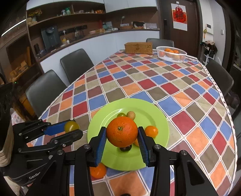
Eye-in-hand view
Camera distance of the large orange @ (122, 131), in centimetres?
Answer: Depth: 10.4 cm.
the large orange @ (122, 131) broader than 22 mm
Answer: Yes
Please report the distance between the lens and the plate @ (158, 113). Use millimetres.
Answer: I'd say 258 mm.
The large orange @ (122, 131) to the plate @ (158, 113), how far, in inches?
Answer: About 7.4 in, straight-line.
